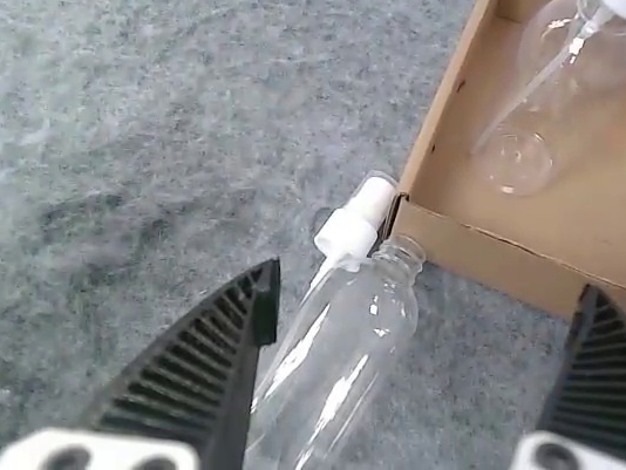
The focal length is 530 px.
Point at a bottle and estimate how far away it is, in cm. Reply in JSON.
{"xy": [354, 324], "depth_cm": 21.4}
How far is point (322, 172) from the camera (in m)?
0.253
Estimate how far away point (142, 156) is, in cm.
25.6
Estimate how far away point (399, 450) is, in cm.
20.1
